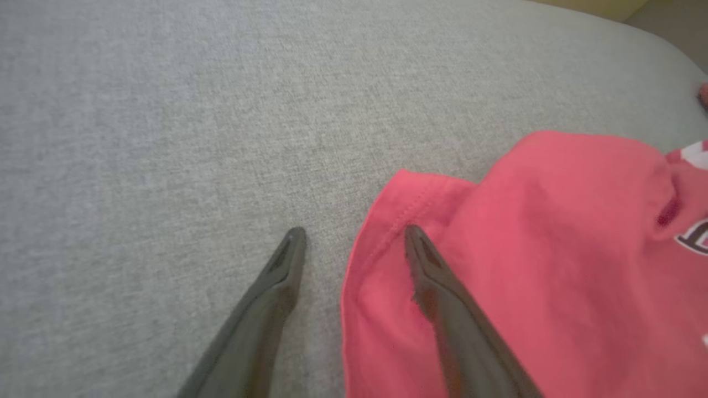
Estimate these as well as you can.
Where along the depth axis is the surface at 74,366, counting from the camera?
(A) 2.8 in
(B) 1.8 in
A
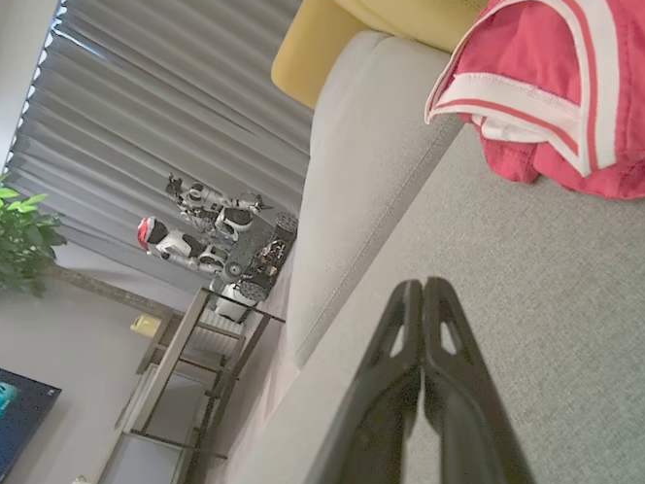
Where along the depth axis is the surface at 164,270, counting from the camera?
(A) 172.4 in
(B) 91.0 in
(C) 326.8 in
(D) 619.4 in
A
